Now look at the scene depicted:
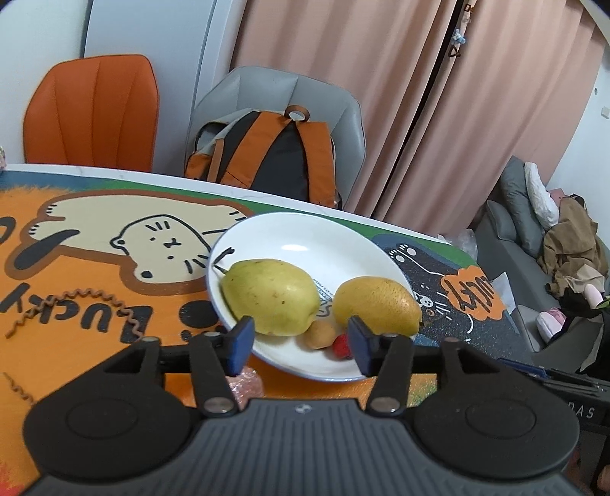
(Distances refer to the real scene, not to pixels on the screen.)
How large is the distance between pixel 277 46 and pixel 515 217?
1.831 meters

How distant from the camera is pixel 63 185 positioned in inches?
12.08

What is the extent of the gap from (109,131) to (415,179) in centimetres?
155.5

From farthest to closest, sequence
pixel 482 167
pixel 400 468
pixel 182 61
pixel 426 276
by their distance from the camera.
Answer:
pixel 482 167 → pixel 182 61 → pixel 426 276 → pixel 400 468

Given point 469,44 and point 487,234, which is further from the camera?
point 487,234

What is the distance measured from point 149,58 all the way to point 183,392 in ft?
3.263

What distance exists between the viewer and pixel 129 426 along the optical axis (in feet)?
0.149

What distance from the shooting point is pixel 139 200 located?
333 millimetres

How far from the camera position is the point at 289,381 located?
0.705 feet

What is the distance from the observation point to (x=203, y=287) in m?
0.263

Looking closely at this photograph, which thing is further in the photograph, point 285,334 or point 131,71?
point 131,71

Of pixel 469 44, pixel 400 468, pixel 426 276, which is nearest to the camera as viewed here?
pixel 400 468

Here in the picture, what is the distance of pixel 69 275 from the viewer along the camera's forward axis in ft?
0.703

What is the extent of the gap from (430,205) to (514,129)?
0.837 metres

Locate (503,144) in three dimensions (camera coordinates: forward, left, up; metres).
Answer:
(1.425, -1.340, 0.721)

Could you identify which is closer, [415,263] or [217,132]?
[415,263]

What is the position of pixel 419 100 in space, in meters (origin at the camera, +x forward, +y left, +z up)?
(1.222, -0.611, 0.791)

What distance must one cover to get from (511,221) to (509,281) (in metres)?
0.472

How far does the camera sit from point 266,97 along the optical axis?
0.691m

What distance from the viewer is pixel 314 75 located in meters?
1.189

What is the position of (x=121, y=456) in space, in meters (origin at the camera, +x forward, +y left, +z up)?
(0.037, 0.036, -0.040)

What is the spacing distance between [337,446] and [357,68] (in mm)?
1479

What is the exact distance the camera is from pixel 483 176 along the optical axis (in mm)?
1585
